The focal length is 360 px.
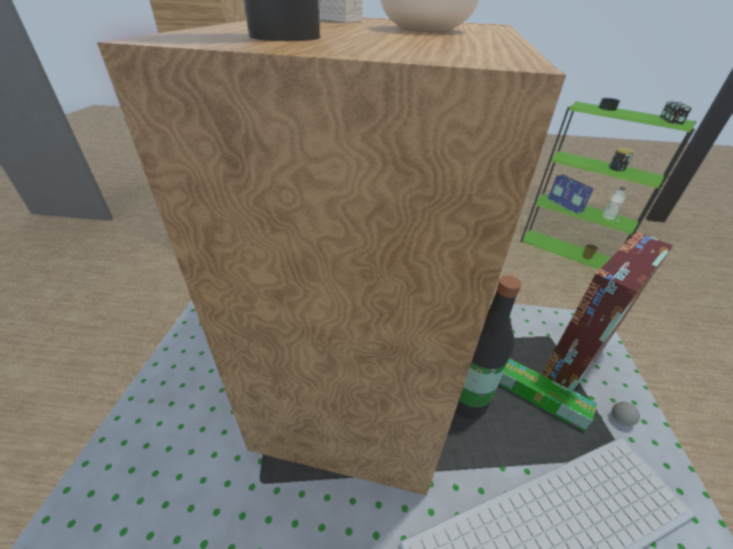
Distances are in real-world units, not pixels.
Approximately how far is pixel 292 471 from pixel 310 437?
0.105 metres

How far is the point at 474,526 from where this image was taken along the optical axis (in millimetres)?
525

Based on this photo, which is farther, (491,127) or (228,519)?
(228,519)

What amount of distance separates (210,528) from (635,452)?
696 millimetres

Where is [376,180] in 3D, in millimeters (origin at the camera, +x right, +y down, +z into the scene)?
(7, -69, 267)

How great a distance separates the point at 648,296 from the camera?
85.69 inches

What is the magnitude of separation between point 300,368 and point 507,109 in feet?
1.133

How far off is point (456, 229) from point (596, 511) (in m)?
0.549

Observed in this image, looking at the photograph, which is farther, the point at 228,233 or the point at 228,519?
the point at 228,519

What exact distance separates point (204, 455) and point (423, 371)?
0.448 meters

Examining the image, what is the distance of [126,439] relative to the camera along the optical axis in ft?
2.055

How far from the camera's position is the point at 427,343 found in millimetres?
360

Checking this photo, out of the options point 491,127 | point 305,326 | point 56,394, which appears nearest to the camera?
point 491,127

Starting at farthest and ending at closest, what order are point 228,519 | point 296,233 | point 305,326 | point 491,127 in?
point 228,519 → point 305,326 → point 296,233 → point 491,127

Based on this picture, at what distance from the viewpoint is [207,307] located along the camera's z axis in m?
0.402

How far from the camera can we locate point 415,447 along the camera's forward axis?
1.604ft

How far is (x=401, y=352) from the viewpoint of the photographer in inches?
14.85

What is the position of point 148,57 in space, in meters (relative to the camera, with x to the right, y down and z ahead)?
(-0.150, -0.149, 0.249)

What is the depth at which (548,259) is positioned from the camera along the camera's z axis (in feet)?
8.050

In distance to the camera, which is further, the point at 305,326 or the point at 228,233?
the point at 305,326

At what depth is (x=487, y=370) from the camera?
0.583m

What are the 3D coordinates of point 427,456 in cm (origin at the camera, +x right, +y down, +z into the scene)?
(8.4, 25.0, 49.6)

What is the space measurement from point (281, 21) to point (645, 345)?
2261 millimetres
